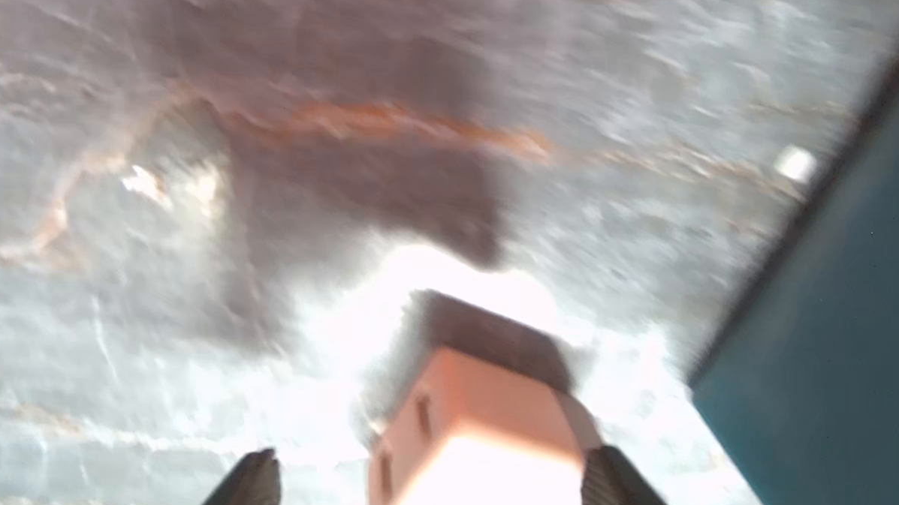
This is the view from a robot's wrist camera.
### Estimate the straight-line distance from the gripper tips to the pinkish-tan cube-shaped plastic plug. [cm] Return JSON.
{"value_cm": 1.2}

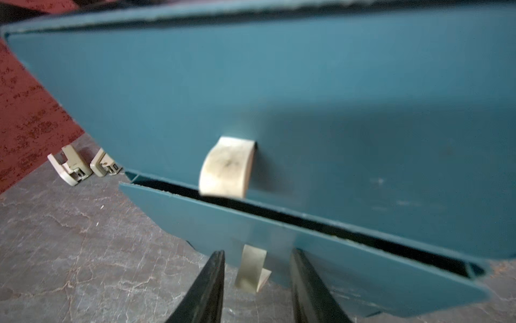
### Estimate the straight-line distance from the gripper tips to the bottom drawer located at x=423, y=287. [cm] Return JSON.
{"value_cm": 7.5}

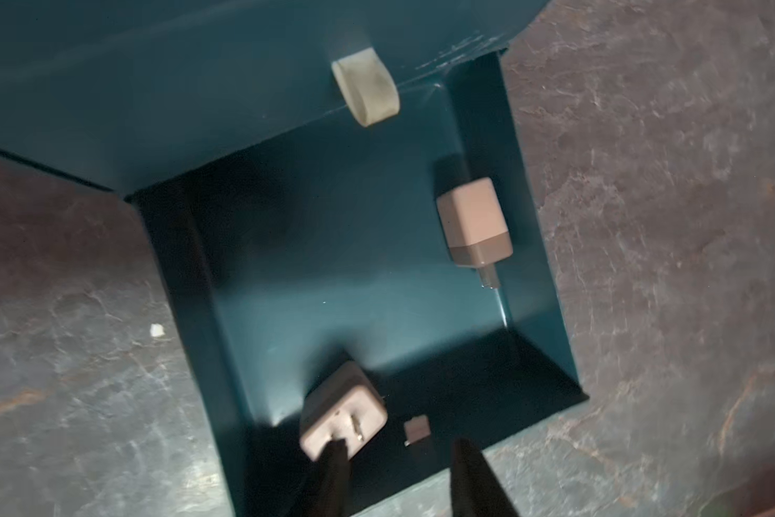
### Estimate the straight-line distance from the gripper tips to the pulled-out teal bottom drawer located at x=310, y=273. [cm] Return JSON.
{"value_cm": 14.3}

